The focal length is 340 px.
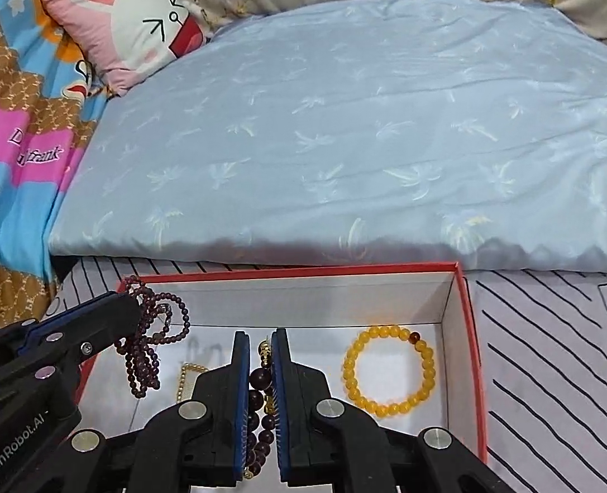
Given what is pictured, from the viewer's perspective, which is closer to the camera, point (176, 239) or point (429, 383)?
point (429, 383)

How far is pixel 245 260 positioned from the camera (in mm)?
281

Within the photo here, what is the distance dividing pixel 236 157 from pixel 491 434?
34.0 centimetres

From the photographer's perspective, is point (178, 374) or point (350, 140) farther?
point (350, 140)

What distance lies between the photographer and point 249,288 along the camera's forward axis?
8.68 inches

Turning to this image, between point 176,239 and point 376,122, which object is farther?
point 376,122

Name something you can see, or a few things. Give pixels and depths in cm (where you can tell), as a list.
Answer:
- bunched small beads [148,352]
- larger dark beads [261,379]: 11.5 cm
- yellow bracelet [388,368]

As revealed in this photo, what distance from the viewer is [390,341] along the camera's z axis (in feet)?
0.747

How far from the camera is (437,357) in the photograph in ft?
0.694

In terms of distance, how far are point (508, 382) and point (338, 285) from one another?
0.443 ft

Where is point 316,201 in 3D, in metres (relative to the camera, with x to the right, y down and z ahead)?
(0.011, -0.037, 0.288)

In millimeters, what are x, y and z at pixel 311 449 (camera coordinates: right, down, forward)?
(3, 46, 69)

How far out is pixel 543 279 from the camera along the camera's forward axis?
229 millimetres

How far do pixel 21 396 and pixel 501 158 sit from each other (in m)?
0.361

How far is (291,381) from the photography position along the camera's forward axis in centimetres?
9.1

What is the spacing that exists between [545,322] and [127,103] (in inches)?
29.38

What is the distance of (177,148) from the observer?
15.76 inches

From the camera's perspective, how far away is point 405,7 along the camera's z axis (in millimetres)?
662
